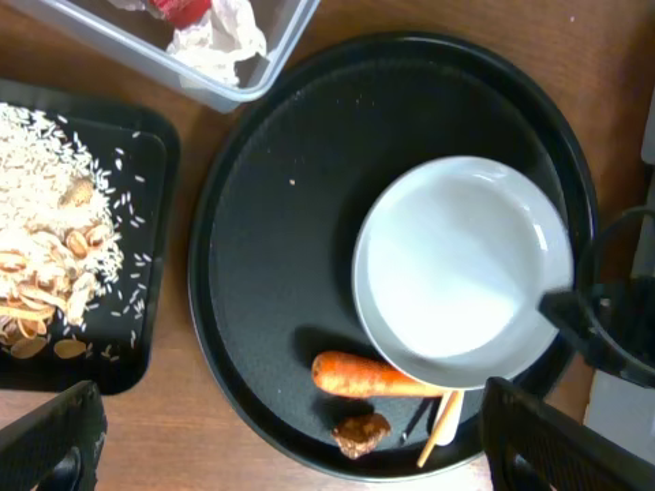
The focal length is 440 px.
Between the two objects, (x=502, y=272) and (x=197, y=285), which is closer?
(x=197, y=285)

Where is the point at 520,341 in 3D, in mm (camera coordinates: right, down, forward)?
(175, 88, 415)

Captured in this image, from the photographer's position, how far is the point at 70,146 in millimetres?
291

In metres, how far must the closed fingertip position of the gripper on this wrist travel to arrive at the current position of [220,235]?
0.25

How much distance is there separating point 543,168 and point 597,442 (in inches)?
15.31

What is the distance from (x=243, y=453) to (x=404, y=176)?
25.5 cm

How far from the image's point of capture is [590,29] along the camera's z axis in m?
0.42

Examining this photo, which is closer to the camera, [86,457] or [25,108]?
[86,457]

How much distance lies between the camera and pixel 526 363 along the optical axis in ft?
1.34

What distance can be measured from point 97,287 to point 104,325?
0.03 m

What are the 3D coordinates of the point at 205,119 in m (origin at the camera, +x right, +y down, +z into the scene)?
(-0.090, -0.093, 0.321)

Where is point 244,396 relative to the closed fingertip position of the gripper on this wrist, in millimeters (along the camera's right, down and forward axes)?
(-56, 83, 244)

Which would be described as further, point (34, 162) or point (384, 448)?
point (384, 448)

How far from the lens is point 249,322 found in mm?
340

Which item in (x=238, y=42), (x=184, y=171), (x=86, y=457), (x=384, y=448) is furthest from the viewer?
(x=384, y=448)

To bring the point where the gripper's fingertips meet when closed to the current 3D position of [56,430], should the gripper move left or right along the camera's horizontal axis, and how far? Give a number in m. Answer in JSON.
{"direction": "left", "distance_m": 0.040}

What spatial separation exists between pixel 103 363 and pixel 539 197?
0.38 m

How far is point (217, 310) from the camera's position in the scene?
1.088 feet

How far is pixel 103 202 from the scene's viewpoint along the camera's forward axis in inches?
11.81

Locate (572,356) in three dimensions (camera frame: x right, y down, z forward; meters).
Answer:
(0.225, 0.103, 0.423)

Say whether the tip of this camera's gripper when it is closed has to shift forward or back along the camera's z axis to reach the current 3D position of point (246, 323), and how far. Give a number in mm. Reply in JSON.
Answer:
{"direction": "forward", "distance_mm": 245}

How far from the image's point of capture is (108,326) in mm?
307

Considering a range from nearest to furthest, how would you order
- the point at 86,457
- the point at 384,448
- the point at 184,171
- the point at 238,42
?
the point at 86,457 < the point at 238,42 < the point at 184,171 < the point at 384,448

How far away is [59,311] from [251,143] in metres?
0.18

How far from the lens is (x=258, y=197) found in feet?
1.10

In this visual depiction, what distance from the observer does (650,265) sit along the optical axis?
1.429 feet

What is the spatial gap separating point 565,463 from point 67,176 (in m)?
0.32
